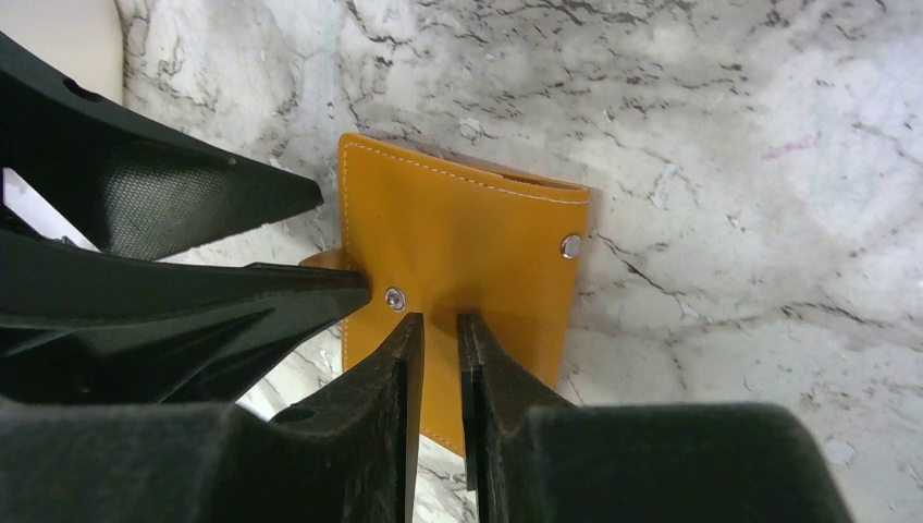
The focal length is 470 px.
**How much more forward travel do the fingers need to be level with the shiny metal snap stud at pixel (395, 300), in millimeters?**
12 millimeters

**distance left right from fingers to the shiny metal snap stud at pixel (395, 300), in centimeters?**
left 1.7 centimeters

